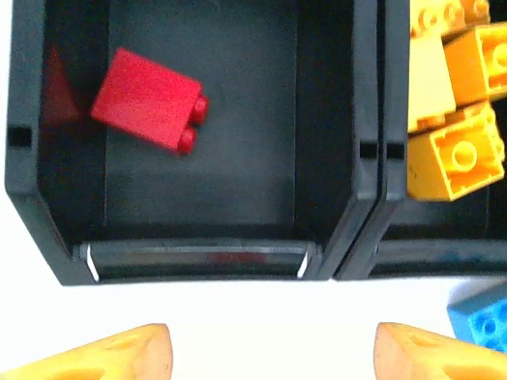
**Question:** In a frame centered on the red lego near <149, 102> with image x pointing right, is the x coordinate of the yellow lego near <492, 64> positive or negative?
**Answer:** Positive.

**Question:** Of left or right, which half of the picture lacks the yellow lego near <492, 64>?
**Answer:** Left.

